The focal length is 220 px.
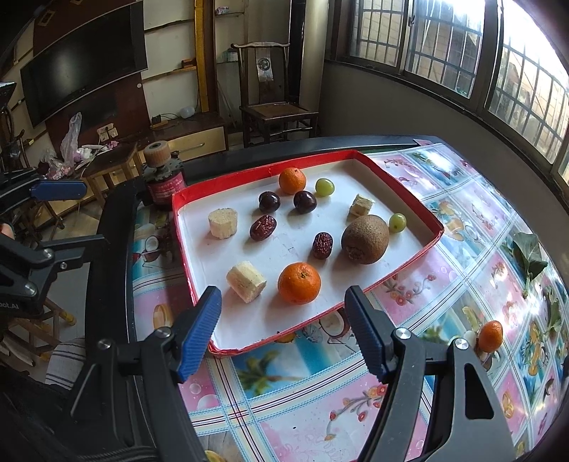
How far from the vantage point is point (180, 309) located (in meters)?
0.18

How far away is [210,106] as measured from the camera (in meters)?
1.63

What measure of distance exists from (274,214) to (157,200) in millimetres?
154

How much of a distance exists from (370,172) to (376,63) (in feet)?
5.40

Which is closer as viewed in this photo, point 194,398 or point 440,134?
point 194,398

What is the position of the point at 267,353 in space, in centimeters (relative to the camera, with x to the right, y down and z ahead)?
(-1.2, 9.9, 16.2)

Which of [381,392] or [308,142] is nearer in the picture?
[381,392]

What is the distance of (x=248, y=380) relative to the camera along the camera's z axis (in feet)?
0.48

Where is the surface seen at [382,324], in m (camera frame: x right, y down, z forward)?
(0.041, 0.037, 0.077)

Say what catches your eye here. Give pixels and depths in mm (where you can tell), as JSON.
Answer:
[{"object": "brown kiwi", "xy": [365, 239], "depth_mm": 197}, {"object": "bigger tangerine", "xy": [299, 283], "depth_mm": 171}, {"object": "bench", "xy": [110, 159], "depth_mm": 966}, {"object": "red-rimmed tray", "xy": [398, 181]}, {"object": "green grape", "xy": [324, 187], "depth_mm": 278}]

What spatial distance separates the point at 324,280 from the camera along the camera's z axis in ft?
0.68

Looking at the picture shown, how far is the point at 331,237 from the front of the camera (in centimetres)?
22.4

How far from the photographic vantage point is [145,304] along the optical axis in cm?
17.7

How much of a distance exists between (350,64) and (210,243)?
6.173ft

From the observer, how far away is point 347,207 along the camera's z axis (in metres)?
0.28

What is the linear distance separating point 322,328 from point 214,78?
1.97 meters

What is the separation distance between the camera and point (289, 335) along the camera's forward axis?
6.84 inches

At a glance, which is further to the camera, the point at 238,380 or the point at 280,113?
the point at 280,113
